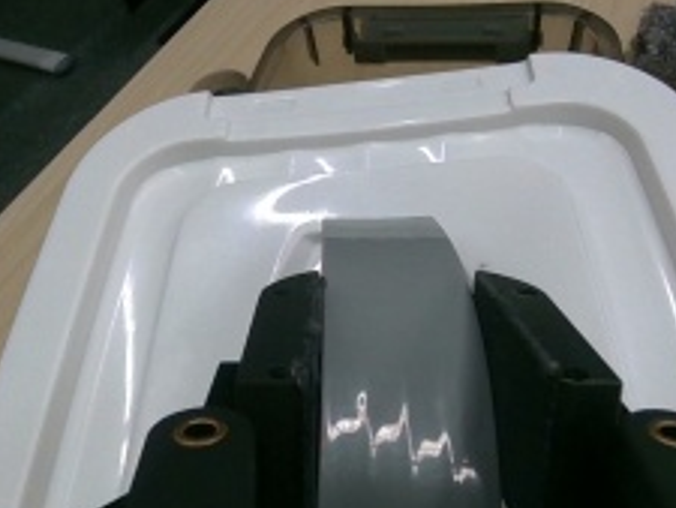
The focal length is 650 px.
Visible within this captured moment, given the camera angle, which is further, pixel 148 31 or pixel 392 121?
pixel 148 31

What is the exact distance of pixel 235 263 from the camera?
18.9cm

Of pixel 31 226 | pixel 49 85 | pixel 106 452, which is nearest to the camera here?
pixel 106 452

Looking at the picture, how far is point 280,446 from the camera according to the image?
0.250 ft

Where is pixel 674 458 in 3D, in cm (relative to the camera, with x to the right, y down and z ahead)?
(3.5, 2.1, 6.6)

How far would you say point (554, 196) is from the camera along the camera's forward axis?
191mm

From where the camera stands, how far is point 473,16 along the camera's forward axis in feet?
1.060

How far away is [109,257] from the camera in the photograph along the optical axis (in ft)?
0.640

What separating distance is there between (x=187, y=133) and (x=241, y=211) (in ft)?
0.112

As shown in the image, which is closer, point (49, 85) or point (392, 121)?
point (392, 121)

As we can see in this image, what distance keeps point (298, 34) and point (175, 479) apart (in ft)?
0.993

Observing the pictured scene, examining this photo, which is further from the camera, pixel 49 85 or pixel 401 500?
pixel 49 85

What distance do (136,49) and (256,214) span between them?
72.24 inches

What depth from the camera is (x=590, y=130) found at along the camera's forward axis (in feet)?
0.689

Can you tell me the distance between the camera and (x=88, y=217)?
195mm

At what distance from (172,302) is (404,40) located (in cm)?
21.1

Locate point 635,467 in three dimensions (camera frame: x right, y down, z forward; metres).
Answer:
(0.031, 0.022, 0.066)

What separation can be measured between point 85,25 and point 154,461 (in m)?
2.186

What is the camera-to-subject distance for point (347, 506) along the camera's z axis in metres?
0.080

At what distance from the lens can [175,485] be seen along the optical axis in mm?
62

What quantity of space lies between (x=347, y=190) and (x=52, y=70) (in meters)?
1.871

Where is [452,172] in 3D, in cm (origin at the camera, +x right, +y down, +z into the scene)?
(3.4, -2.4, 19.8)

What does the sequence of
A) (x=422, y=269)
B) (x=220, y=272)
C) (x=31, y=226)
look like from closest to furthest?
(x=422, y=269) < (x=220, y=272) < (x=31, y=226)
